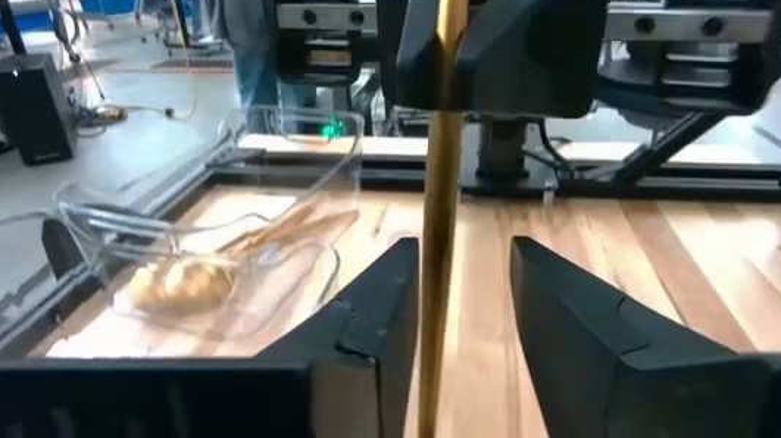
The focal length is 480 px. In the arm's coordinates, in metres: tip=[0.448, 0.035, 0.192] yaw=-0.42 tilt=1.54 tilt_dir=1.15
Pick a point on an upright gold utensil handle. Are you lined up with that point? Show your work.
Upright gold utensil handle: at (449, 130)
Where the gripper would land, going straight down: below the picture
Error right in the picture ≈ -0.004 m
Error up in the picture ≈ 0.007 m
Picture right, in the arm's axes = (cos(yaw), sin(yaw)) = (cos(-0.42), sin(-0.42)) = (0.913, -0.408)
Picture up, in the arm's axes = (-sin(yaw), cos(yaw)) = (0.408, 0.913)
Move = error right * picture right + error up * picture up = -0.004 * (0.913, -0.408) + 0.007 * (0.408, 0.913) = (-0.001, 0.008) m
Target = tip + move = (0.448, 0.035) + (-0.001, 0.008) = (0.447, 0.043) m
Length of the move = sqrt((-0.001)^2 + 0.008^2) = 0.008 m
Lined up (within 0.02 m)? 0.008 < 0.02, so yes
